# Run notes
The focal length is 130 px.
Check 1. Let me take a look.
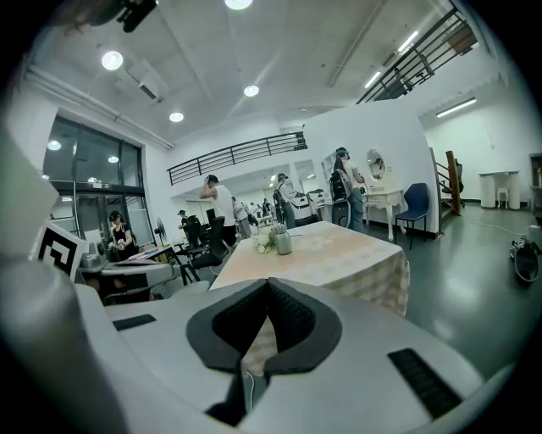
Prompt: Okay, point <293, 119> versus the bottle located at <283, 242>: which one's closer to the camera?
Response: the bottle located at <283, 242>

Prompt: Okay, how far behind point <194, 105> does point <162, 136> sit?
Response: 2.0 ft

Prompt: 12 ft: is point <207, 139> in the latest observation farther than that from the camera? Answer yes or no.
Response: yes

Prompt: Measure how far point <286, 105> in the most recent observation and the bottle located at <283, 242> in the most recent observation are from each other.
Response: 22.0 ft

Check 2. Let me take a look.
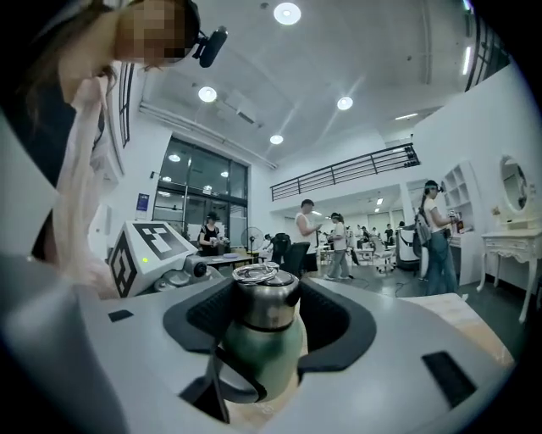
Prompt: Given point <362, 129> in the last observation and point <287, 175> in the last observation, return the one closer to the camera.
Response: point <362, 129> in the last observation

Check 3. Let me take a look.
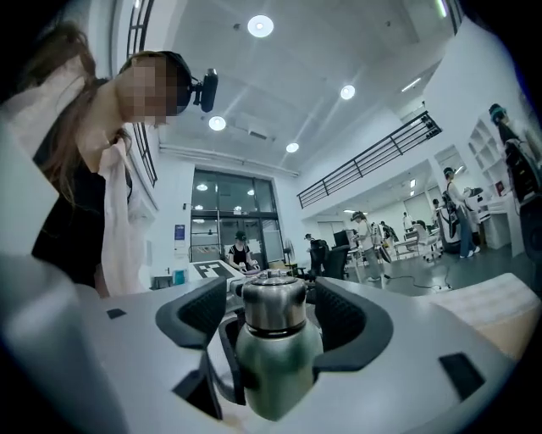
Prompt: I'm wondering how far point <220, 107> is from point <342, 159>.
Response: 15.8 ft

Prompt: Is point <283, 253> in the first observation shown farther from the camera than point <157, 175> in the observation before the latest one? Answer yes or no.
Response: no

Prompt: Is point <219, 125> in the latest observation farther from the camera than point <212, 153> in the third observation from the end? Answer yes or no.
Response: no

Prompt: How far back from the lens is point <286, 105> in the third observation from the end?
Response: 15.7 ft

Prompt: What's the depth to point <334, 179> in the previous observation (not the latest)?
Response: 14.4 ft

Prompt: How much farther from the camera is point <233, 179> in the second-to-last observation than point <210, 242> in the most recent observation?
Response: 4.4 ft

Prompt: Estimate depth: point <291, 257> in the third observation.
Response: 14.1 ft

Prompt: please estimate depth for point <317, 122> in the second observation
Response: 13.7 ft

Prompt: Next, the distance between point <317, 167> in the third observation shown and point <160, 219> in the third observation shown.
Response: 21.6 ft

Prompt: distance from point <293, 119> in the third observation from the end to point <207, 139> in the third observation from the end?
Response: 15.3 ft

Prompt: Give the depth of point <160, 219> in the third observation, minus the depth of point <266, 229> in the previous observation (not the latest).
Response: -8.2 ft

